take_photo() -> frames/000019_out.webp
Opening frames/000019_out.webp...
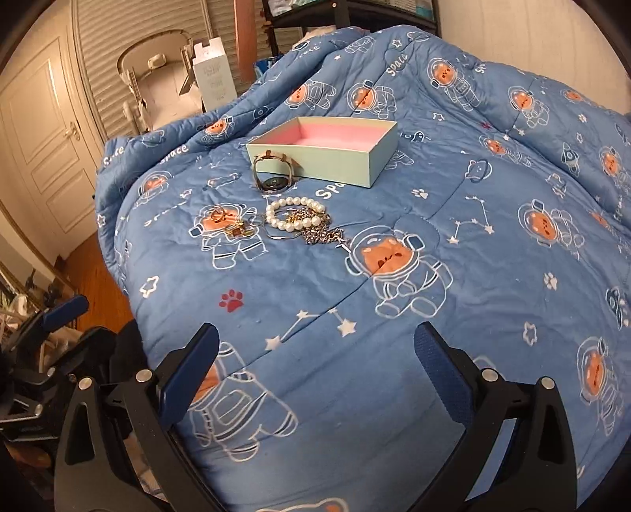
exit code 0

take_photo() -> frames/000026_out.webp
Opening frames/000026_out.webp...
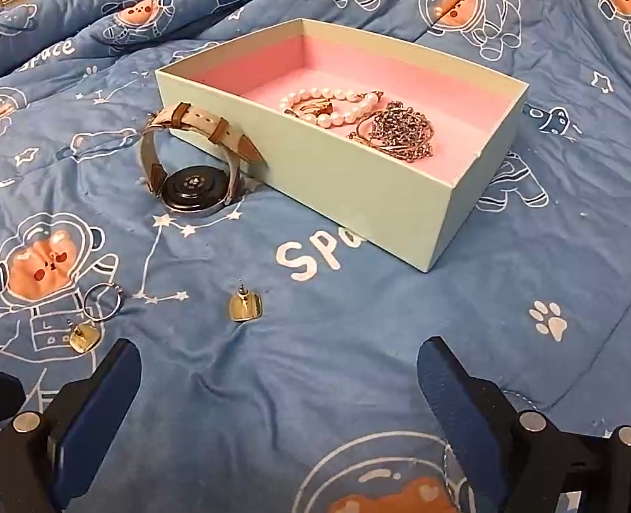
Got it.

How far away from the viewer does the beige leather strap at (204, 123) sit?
Looks like 17.5 cm.

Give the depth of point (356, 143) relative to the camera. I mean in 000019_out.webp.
Approximately 40.0 cm.

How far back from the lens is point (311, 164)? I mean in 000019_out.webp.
Approximately 31.1 cm.

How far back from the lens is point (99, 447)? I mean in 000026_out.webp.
Somewhere near 7.4 cm.

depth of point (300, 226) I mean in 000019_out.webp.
Point (300, 226) sits about 24.9 cm away.

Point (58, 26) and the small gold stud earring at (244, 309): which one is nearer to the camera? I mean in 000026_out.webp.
The small gold stud earring at (244, 309) is closer to the camera.

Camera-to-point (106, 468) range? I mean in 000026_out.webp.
10.6 cm.

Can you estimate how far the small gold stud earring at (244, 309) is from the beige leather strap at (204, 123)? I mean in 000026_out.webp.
That's roughly 9.2 cm.

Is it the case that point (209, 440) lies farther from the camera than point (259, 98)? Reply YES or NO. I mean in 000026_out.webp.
NO.

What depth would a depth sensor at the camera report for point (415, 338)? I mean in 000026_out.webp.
Looks like 15.0 cm.

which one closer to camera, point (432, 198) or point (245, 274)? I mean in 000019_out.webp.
Point (245, 274) is closer.

